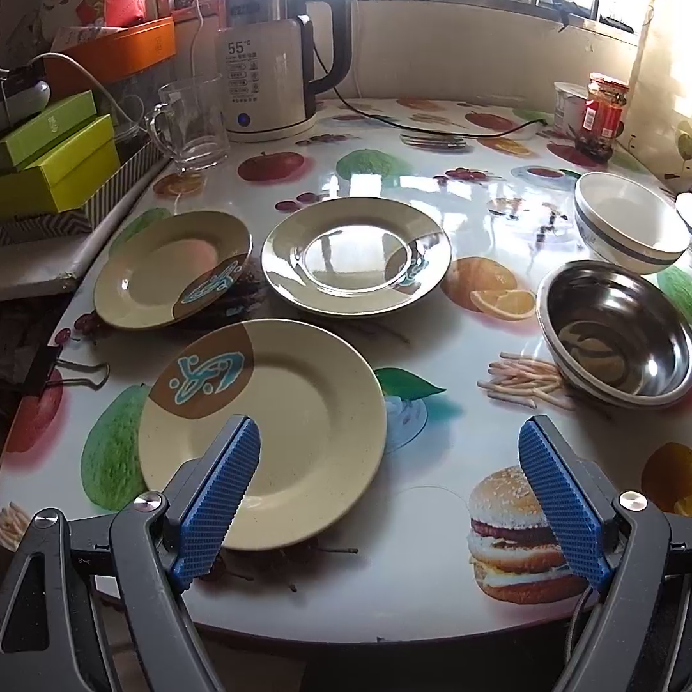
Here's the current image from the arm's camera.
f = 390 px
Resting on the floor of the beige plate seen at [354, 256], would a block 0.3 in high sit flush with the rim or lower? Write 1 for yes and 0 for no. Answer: 1
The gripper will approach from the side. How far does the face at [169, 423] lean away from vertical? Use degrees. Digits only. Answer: 70
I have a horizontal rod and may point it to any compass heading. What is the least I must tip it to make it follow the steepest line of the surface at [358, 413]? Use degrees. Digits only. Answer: 19
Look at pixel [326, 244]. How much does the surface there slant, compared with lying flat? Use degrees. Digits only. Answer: 12
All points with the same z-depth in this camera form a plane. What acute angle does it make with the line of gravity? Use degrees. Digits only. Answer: 52
